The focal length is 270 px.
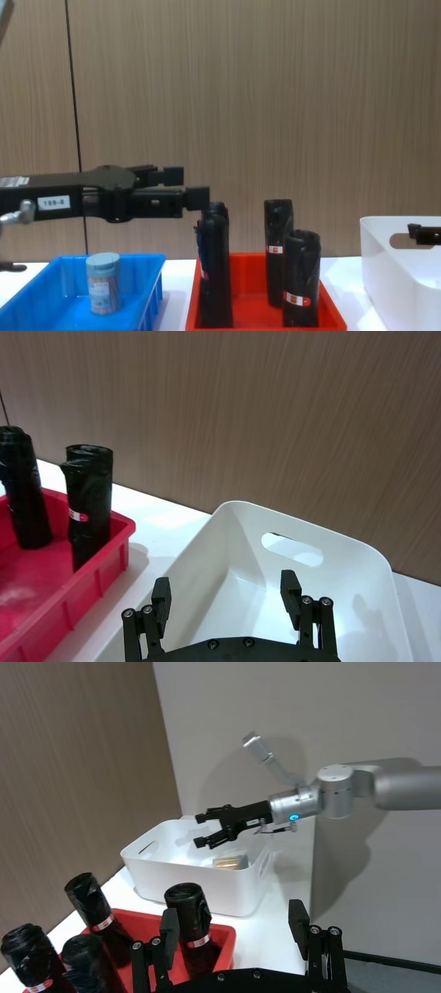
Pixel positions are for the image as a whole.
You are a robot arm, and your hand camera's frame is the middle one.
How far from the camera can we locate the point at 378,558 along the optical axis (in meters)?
0.296

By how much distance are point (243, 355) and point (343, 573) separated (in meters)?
0.309

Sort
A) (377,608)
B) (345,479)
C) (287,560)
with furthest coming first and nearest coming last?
1. (345,479)
2. (287,560)
3. (377,608)

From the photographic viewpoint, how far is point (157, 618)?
13.6 centimetres

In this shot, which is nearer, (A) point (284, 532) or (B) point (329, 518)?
(A) point (284, 532)

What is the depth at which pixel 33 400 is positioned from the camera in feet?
1.669

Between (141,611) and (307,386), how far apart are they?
0.340 meters

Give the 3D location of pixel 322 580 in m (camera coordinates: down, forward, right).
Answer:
(0.105, 0.341, 0.130)

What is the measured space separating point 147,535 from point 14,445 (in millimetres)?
213

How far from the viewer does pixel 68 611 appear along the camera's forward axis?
0.865ft

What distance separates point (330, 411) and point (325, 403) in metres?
0.014

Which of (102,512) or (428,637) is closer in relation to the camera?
(102,512)

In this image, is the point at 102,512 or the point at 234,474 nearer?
the point at 102,512

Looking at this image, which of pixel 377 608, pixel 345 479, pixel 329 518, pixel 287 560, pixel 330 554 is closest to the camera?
pixel 377 608

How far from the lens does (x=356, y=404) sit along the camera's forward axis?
35.1 cm

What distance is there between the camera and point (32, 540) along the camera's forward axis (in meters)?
0.358

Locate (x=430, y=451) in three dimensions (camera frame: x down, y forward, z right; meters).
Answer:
(-0.059, 0.350, 0.275)

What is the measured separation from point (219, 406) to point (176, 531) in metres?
0.211

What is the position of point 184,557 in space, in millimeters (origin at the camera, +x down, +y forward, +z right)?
(58, 257, -33)

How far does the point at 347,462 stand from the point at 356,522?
10.4cm

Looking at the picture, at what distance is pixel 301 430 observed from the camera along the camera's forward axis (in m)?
0.388

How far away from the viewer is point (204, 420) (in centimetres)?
42.6

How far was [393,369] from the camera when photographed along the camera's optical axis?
1.054 ft
